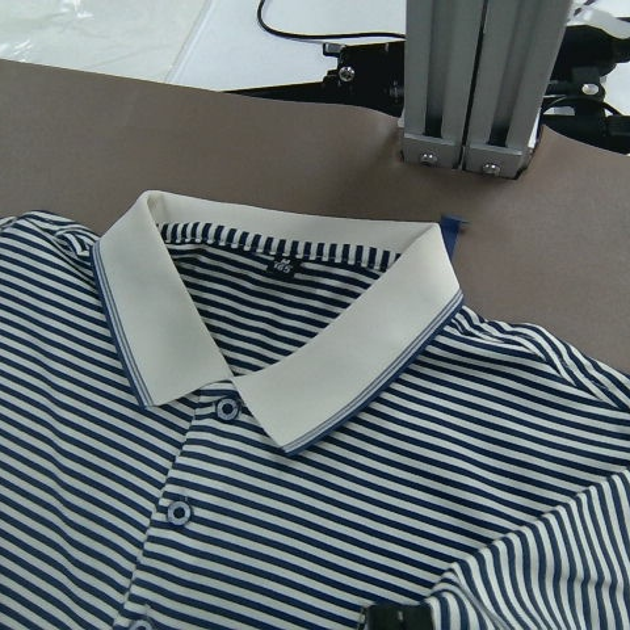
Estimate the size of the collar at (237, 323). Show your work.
Physical size ≈ 16.0 cm
Edges: (105, 309), (423, 345)
Size in the image = √((423 - 105)² + (345 - 309)²) = 320 px
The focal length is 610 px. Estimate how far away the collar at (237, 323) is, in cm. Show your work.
Depth = focal length × physical size / size in the image = 610 × 16.0 / 320 = 30.5 cm
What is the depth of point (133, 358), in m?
0.30
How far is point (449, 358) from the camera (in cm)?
28.4
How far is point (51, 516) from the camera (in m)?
0.28
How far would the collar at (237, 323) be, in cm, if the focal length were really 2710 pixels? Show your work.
Depth = focal length × physical size / size in the image = 2710 × 16.0 / 320 = 135.5 cm
